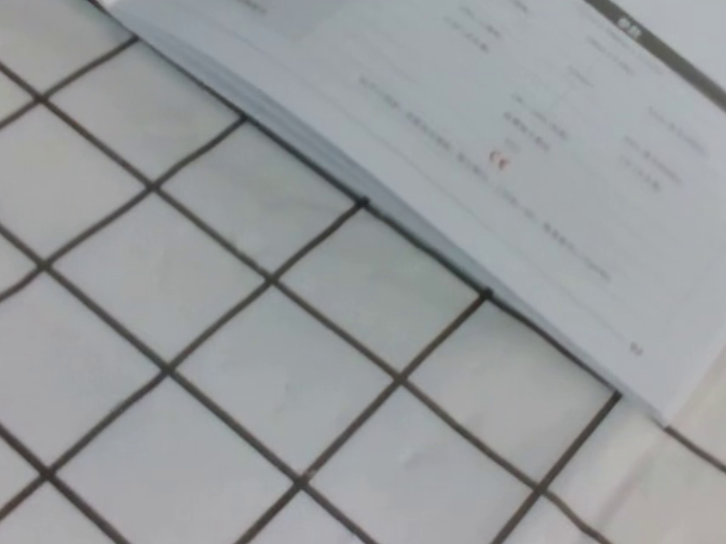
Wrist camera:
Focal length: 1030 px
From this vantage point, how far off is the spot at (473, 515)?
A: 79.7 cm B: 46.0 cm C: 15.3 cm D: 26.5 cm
D
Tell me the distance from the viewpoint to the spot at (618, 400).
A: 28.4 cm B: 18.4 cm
A
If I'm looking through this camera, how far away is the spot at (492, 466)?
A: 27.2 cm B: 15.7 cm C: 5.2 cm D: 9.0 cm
A
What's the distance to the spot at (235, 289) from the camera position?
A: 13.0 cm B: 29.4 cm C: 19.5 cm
B
